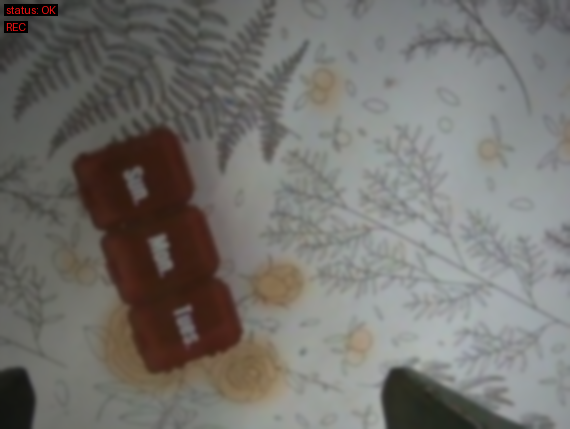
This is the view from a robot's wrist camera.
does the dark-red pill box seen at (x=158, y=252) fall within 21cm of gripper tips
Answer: Yep
